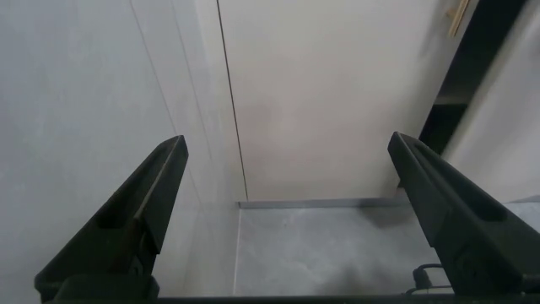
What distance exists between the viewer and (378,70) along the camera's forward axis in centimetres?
48.6

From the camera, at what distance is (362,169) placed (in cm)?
67.2

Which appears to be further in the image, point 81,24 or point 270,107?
point 270,107

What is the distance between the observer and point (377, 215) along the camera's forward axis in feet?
2.670

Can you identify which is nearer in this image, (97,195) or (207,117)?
(97,195)

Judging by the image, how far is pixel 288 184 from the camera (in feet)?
2.305

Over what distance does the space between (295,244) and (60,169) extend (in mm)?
676

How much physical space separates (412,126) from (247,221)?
49.3 cm

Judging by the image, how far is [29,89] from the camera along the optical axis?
128 millimetres

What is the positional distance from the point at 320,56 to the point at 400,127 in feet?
0.820

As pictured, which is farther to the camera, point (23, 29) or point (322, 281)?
point (322, 281)

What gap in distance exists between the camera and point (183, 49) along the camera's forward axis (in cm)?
32.7

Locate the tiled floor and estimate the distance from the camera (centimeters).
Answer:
[337, 245], 75.0 centimeters

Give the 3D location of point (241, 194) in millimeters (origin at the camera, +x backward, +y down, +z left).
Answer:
(-723, 105, 70)

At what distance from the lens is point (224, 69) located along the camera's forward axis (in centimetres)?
47.0

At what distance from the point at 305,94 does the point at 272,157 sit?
17.7cm

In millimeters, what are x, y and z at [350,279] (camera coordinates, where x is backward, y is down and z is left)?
(-687, 312, -206)

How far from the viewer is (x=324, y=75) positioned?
1.604 ft
